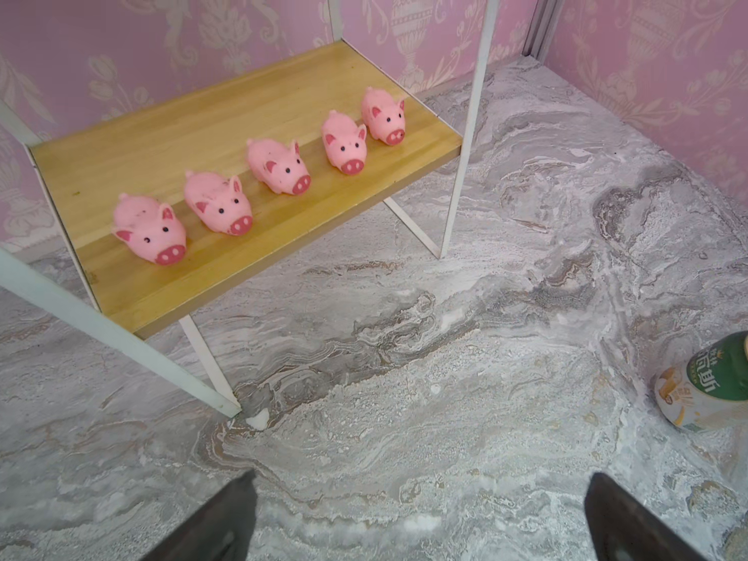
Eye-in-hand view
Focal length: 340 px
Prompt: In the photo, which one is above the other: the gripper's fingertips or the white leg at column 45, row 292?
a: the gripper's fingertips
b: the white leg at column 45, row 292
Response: b

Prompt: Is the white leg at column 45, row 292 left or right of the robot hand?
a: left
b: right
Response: a

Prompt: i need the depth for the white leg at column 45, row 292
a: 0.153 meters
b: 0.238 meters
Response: a

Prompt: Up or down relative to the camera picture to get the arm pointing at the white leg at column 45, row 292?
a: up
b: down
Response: a

